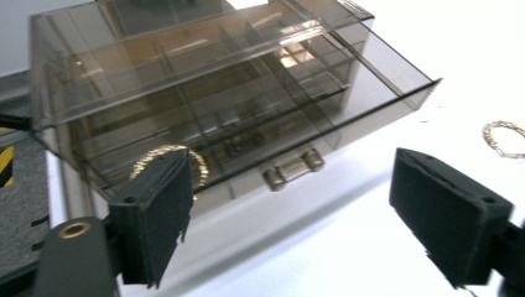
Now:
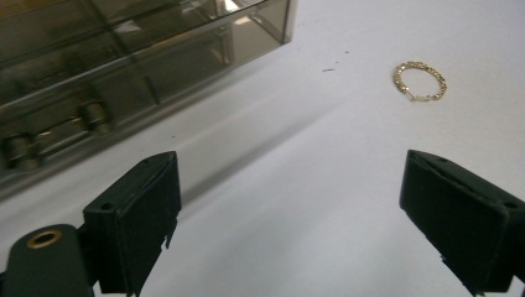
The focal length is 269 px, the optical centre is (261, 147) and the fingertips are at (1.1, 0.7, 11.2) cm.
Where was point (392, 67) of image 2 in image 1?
[483, 124]
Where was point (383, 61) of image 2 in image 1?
[474, 118]
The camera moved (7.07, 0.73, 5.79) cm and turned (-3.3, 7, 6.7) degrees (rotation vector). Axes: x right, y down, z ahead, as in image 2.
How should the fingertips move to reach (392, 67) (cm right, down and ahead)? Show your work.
Same point in image 1: (483, 124)
Lens distortion: small
Corrected for the turn = (483, 124) rotated by (3.3, -7, -6.7) degrees = (430, 89)
Shift in x = 430 − 392 = 38 px
Pixels from centre = 430 − 261 = 169 px
Depth = (focal length × move right − pixels from centre × move ahead) / shift = (269 × 7.07 − 169 × 5.79) / 38 = (1901.83 − 978.51) / 38 = 923.32 / 38 = 24.3 cm
Right of the camera ≈ 11.9 cm
Down from the camera ≈ -7.4 cm
Offset = (right, down, depth) − fingertips = (11.9, -7.4, 24.3) − (1.1, 0.7, 11.2) = (10.8, -8.1, 13.1) cm
Between the fingers? no
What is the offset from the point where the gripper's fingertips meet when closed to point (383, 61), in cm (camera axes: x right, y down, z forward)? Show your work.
Same point in image 1: (474, 118)
Lens distortion: small
Corrected for the turn = (474, 118) rotated by (3.3, -7, -6.7) degrees = (422, 84)
Shift in x = 422 − 383 = 39 px
Pixels from centre = 422 − 261 = 161 px
Depth = (focal length × move right − pixels from centre × move ahead) / shift = (269 × 7.07 − 161 × 5.79) / 39 = (1901.83 − 932.19) / 39 = 969.64 / 39 = 24.9 cm
Right of the camera ≈ 11.3 cm
Down from the camera ≈ -8.1 cm
Offset = (right, down, depth) − fingertips = (11.3, -8.1, 24.9) − (1.1, 0.7, 11.2) = (10.2, -8.8, 13.7) cm
Between the fingers? no
